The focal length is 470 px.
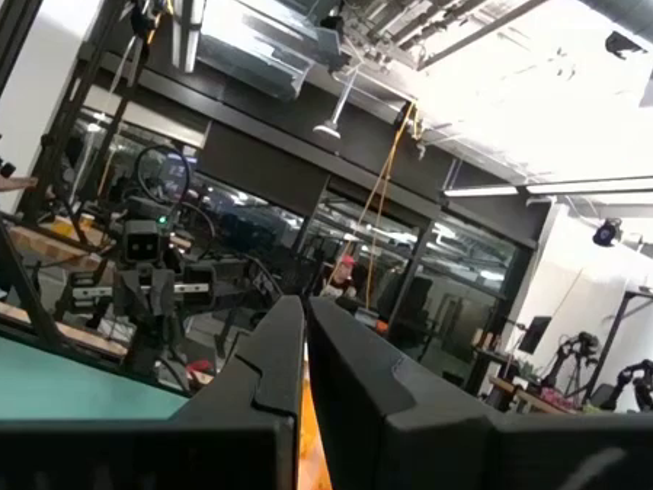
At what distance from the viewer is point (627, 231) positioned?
4.639 metres

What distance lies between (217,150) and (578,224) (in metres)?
3.491

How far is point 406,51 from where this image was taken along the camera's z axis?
3757mm

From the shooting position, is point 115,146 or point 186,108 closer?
point 115,146

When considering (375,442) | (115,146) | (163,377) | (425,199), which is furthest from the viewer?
(425,199)

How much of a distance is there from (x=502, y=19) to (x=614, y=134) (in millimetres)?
1379

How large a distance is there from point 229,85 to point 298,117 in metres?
0.696

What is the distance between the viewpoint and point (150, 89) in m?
3.912

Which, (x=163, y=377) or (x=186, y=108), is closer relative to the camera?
(x=163, y=377)

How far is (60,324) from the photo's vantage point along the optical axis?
0.738 meters

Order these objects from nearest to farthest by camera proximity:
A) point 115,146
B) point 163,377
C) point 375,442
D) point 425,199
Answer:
point 375,442 → point 163,377 → point 115,146 → point 425,199

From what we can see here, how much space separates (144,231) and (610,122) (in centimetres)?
402.0

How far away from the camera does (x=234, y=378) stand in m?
0.067

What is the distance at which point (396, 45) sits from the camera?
3.728m

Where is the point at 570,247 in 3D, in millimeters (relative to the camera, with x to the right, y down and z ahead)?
(2295, 26, 4776)

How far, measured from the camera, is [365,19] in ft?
11.569

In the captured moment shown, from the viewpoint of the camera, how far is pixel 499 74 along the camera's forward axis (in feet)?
12.079

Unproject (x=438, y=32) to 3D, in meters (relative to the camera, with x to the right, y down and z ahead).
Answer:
(0.789, -1.523, 3.491)

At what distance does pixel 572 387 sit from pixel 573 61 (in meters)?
2.394

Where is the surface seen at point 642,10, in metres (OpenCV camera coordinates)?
(1.391, -1.042, 2.269)

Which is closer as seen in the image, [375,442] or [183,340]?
[375,442]

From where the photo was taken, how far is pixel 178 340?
737 mm

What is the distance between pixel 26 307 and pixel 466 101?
3.995 metres
